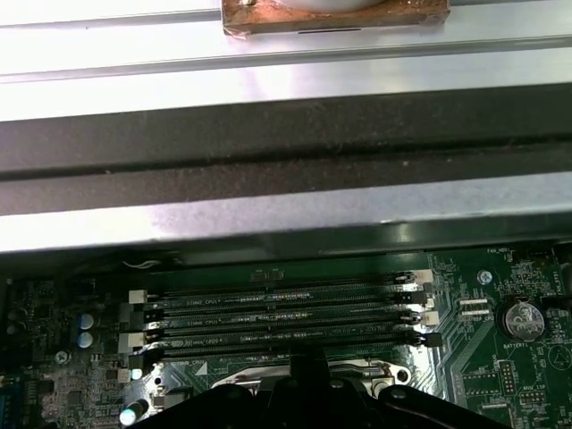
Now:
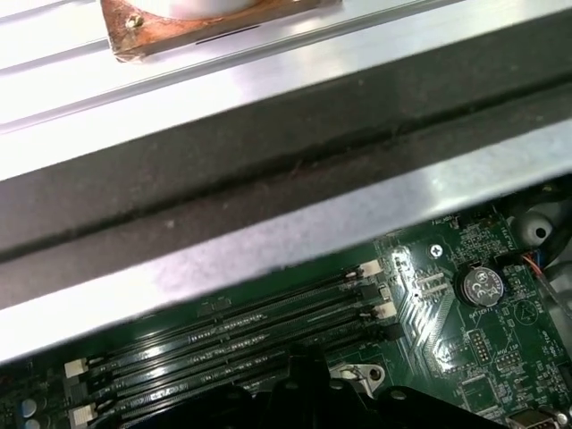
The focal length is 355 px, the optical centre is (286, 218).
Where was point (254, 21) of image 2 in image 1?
[356, 23]
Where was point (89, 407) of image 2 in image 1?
[142, 335]
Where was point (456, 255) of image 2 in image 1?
[503, 286]
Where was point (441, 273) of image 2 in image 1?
[485, 300]
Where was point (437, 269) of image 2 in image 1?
[482, 294]
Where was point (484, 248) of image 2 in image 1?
[533, 286]
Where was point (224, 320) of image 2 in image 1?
[274, 290]
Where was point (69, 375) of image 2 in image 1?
[131, 302]
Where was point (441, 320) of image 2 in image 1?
[475, 342]
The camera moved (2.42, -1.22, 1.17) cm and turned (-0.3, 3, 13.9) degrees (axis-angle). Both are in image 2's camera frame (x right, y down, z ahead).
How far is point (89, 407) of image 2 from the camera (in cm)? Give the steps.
In image 1: (142, 335)
Lens distortion: small
Without the rotation = (142, 335) rotated by (0.3, -3, -13.9) degrees = (153, 369)
Parallax in x = 153 - 89 = 64 px
Pixels from centre = 153 - 286 = -133 px
Depth = (focal length × move right - pixels from centre × move ahead) / parallax = (355 × 2.42 - (-133) × 1.17) / 64 = (859.1 - (-155.61)) / 64 = 1014.71 / 64 = 15.9 cm
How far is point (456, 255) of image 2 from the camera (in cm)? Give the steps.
In image 1: (503, 286)
Lens distortion: small
Without the rotation = (503, 286) rotated by (0.3, -3, -13.9) degrees = (488, 232)
Parallax in x = 488 - 456 = 32 px
Pixels from centre = 488 - 286 = 202 px
Depth = (focal length × move right - pixels from centre × move ahead) / parallax = (355 × 2.42 - 202 × 1.17) / 32 = (859.1 - 236.34) / 32 = 622.76 / 32 = 19.5 cm
